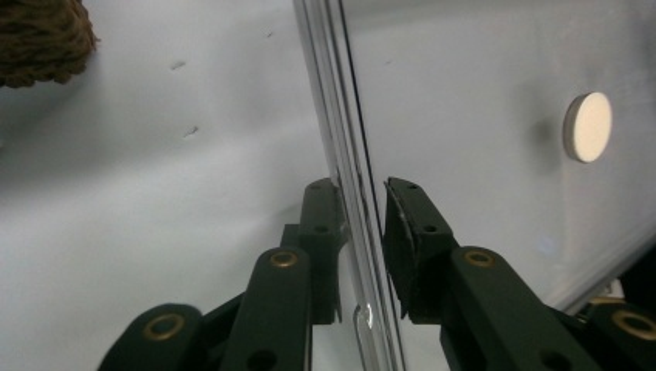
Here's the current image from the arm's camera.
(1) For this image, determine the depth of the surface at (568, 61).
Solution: About 19.9 centimetres.
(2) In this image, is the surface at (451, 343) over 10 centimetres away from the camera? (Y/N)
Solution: N.
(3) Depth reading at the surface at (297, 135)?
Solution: About 10.7 centimetres.
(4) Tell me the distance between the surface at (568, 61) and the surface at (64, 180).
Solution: About 25.4 centimetres.
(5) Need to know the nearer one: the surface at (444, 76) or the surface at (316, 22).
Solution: The surface at (316, 22).
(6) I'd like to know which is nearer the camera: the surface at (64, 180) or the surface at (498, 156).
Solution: The surface at (64, 180).
